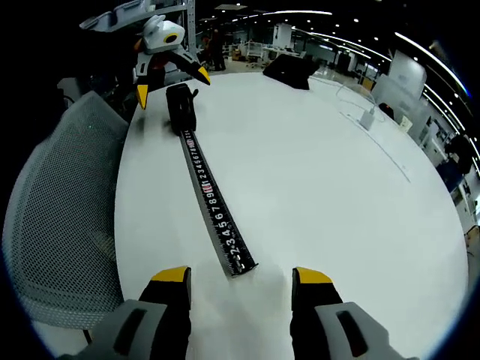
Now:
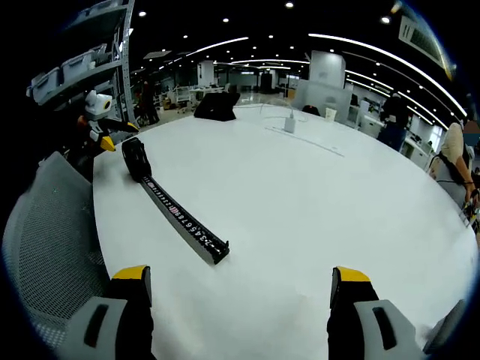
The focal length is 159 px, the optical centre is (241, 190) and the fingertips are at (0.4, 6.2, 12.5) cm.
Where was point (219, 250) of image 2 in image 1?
[243, 266]
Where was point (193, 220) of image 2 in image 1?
[226, 211]
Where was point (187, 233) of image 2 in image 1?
[212, 228]
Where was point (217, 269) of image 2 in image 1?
[234, 283]
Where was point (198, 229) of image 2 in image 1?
[228, 227]
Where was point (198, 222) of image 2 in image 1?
[230, 216]
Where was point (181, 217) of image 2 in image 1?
[213, 202]
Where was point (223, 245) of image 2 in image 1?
[250, 262]
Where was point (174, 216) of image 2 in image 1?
[204, 197]
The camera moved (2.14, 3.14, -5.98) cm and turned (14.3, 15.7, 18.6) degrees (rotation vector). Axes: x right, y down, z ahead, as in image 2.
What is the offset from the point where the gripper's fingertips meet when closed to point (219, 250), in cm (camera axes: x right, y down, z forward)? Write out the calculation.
Match in image 1: (243, 266)
Lens distortion: small
Corrected for the turn = (243, 266) rotated by (-14.3, -15.7, -18.6) degrees = (232, 326)
Disparity in y = 326 - 250 = 76 px
Pixels from centre = 326 - 190 = 136 px
Depth = (focal length · move down - pixels from centre · move ahead) / disparity = (159 · 3.14 - 136 · (-5.98)) / 76 = (499.26 - (-813.28)) / 76 = 1312.54 / 76 = 17.3 cm
Right of the camera ≈ -2.5 cm
Down from the camera ≈ 6.9 cm
From the fingertips = (right, down, depth) - fingertips = (-2.5, 6.9, 17.3) - (0.4, 6.2, 12.5) = (-2.9, 0.7, 4.8) cm
Between the fingers? no
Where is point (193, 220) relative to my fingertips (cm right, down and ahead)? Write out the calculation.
Match in image 1: (226, 211)
Lens distortion: small
Corrected for the turn = (226, 211) rotated by (-14.3, -15.7, -18.6) degrees = (193, 268)
Disparity in y = 268 - 220 = 48 px
Pixels from centre = 268 - 190 = 78 px
Depth = (focal length · move down - pixels from centre · move ahead) / disparity = (159 · 3.14 - 78 · (-5.98)) / 48 = (499.26 - (-466.44)) / 48 = 965.7 / 48 = 20.1 cm
Right of the camera ≈ -6.4 cm
Down from the camera ≈ 3.9 cm
From the fingertips = (right, down, depth) - fingertips = (-6.4, 3.9, 20.1) - (0.4, 6.2, 12.5) = (-6.8, -2.3, 7.6) cm
Between the fingers? no
